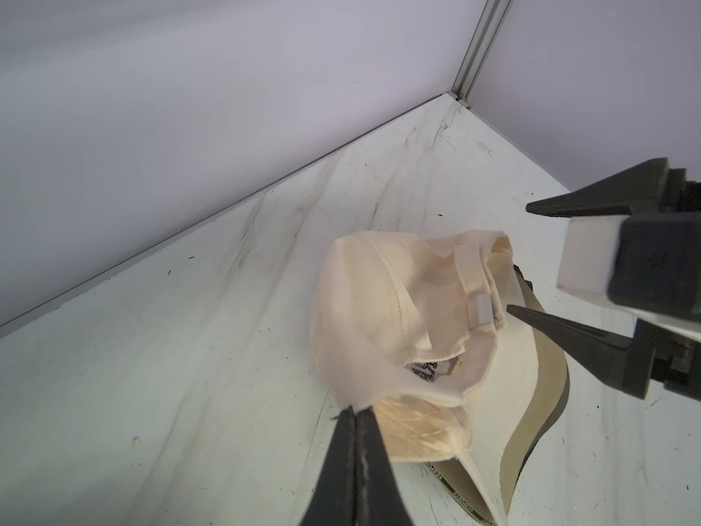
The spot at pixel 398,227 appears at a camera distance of 41.4 cm.
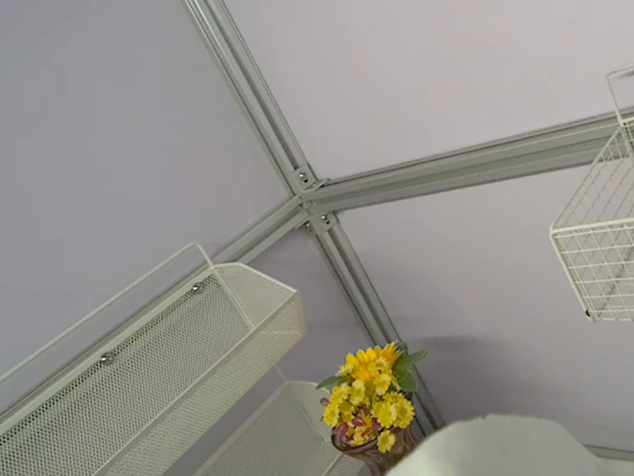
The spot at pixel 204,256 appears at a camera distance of 80.7 cm.
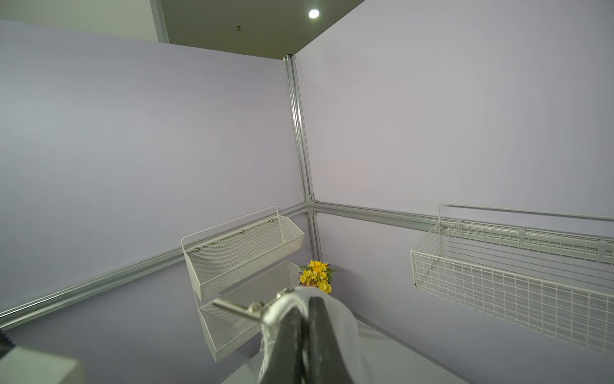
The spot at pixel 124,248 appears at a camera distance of 53.0 cm.
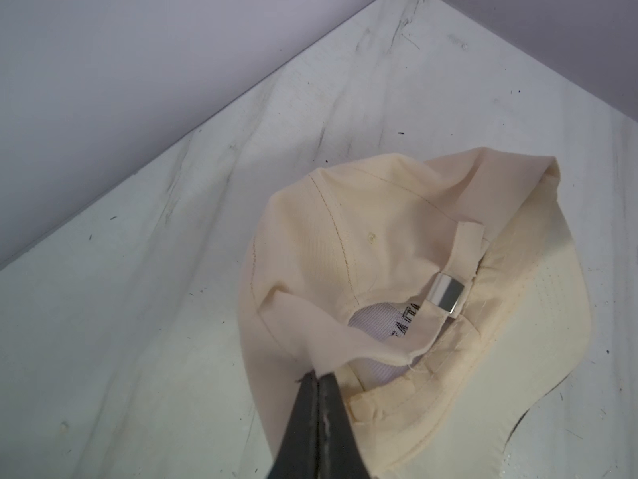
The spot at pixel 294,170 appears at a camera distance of 30.8 cm.
